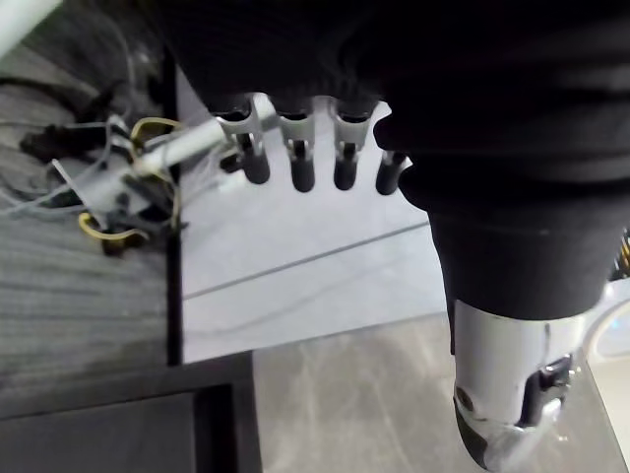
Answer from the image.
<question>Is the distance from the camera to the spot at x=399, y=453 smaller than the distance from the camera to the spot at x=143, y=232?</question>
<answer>Yep.</answer>
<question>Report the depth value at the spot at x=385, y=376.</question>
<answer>Seen from the camera, the spot at x=385, y=376 lies at a depth of 129 mm.</answer>
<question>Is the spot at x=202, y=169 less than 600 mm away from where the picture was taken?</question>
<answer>Nope.</answer>
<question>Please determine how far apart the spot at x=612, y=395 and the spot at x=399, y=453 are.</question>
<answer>Taking depth into account, the spot at x=612, y=395 and the spot at x=399, y=453 are 99 mm apart.</answer>
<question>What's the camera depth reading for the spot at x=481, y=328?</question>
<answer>The depth at the spot at x=481, y=328 is 63 mm.</answer>
